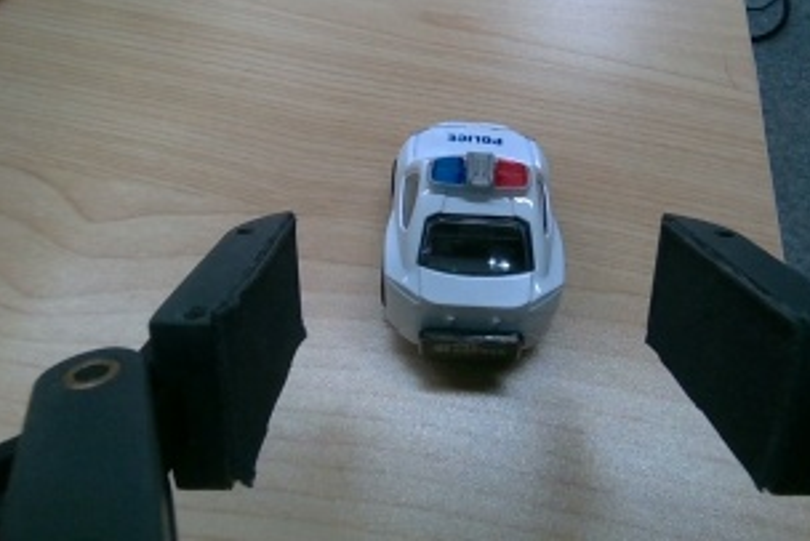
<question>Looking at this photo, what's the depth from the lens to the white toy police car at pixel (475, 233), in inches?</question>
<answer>approx. 4.9 in</answer>
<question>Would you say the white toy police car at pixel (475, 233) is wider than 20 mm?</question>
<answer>yes</answer>
